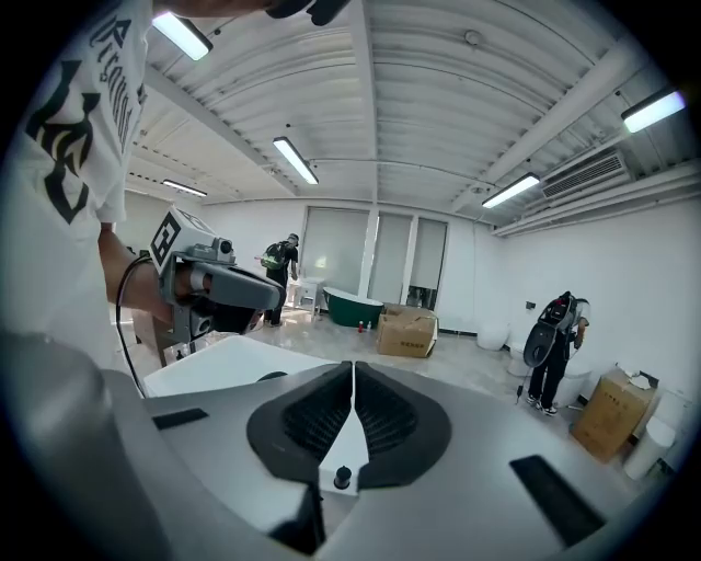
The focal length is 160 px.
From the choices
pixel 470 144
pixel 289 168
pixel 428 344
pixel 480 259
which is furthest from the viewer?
pixel 480 259

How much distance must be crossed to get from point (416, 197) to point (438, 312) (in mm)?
2706

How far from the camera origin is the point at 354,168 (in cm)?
259.1

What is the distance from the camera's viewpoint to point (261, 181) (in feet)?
10.608

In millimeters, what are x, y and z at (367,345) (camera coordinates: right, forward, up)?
(224, 2636, -1058)

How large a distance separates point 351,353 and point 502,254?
4.172 meters

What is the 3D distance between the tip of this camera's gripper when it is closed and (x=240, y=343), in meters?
1.313

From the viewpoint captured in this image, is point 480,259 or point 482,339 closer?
point 482,339

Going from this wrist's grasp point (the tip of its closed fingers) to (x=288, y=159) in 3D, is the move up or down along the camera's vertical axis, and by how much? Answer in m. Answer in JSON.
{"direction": "up", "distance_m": 1.773}

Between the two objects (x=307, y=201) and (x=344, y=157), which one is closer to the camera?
(x=344, y=157)

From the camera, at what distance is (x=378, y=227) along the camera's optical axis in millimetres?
3838

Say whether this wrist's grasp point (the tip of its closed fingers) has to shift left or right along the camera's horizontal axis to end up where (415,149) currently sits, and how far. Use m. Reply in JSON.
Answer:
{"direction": "right", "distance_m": 0.863}

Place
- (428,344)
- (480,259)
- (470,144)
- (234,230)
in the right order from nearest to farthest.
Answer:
1. (470,144)
2. (428,344)
3. (480,259)
4. (234,230)

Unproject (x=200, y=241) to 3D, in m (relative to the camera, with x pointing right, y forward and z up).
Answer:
(-0.217, 0.183, 0.057)

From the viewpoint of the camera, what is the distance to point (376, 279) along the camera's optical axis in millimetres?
3958

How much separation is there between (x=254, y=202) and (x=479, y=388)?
20.401ft

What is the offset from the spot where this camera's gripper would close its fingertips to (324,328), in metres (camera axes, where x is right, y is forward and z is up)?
(-0.560, 3.016, -0.846)

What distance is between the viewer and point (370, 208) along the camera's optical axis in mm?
3725

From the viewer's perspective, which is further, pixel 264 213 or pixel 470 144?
pixel 264 213

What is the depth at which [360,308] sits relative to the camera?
3209mm

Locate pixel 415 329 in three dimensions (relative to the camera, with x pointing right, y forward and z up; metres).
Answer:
(0.887, 2.254, -0.682)

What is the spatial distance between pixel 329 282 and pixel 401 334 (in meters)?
2.335

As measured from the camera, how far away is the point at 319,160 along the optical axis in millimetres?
2147

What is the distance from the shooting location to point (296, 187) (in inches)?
139.52

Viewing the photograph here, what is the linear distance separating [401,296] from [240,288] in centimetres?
394.1

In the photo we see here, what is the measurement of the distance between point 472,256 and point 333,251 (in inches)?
132.65

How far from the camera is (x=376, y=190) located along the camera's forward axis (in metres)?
2.987
